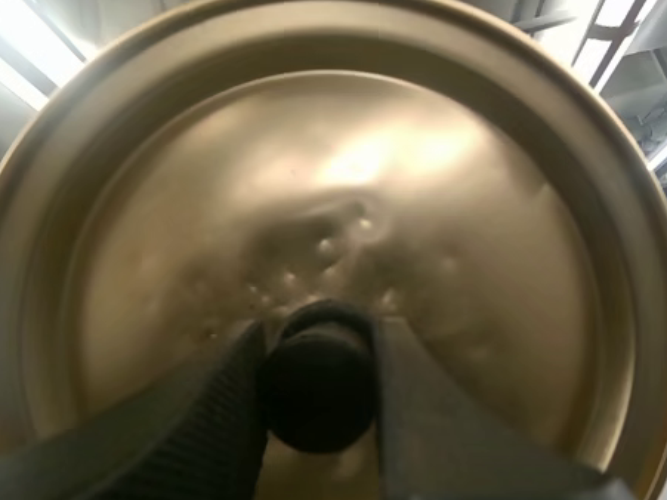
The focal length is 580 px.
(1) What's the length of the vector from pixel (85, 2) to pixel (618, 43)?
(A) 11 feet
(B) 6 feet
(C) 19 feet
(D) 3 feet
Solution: (B)
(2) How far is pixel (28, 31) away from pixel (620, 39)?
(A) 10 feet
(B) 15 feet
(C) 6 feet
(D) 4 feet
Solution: (C)
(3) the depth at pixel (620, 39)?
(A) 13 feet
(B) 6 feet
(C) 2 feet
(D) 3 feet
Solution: (B)
